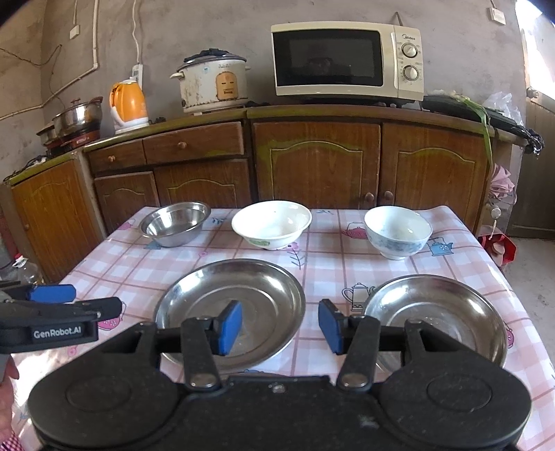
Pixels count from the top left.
Q1. For the blue-patterned bowl @ 398,231 and the rice cooker @ 212,85, whose distance to the camera is larger?
A1. the rice cooker

Q2. Check the photo: how much farther is the orange kettle @ 128,104 than the steel bowl @ 175,222 in inches?
A2. 10.0 inches

Q3. Give me the difference in range between the pot @ 78,116 and point 294,236, the first being farther. (Unit: inches)
A3. 16.2 inches

Q4. 11 inches: is the microwave @ 347,59 farther than that from the camera?
A4. yes

Q5. Point 375,109 is how far from the camera in inches?
A5. 24.0 inches

Q6. Please tell me the depth of the white bowl @ 271,222 as seen from the camera. (Unit: inches)
A6. 21.8 inches

